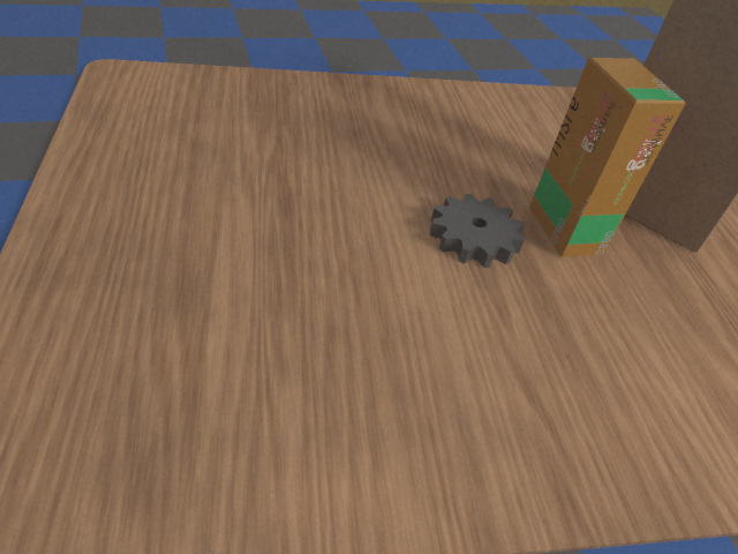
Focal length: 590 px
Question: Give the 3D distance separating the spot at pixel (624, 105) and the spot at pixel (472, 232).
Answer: About 7.5 cm.

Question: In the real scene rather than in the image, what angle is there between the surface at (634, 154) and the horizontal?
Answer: About 90°.

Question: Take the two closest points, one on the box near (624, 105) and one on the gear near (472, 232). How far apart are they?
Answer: About 1.3 cm.

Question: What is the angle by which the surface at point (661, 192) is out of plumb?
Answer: About 0°.

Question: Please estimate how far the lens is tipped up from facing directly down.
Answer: About 46°.

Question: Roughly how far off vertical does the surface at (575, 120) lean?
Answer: About 0°.

